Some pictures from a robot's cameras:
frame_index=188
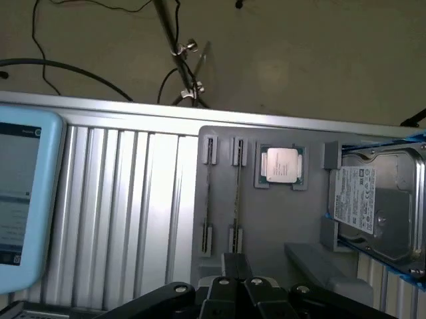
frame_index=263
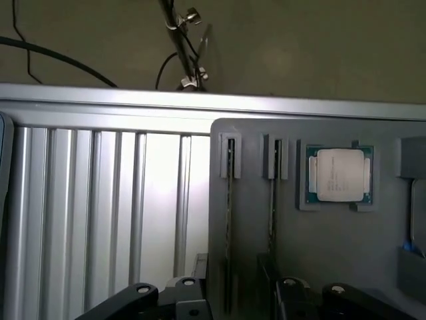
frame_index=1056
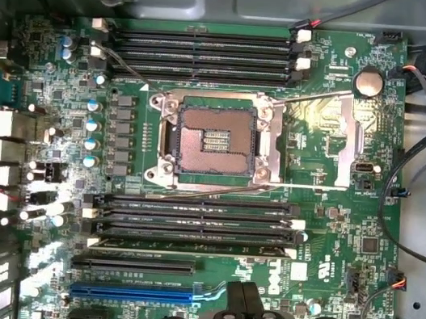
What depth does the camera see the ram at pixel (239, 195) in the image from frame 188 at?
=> Around 33 cm.
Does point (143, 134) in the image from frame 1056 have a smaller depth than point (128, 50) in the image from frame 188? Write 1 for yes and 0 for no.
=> 1
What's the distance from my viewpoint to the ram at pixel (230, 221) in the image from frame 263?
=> Around 22 cm.
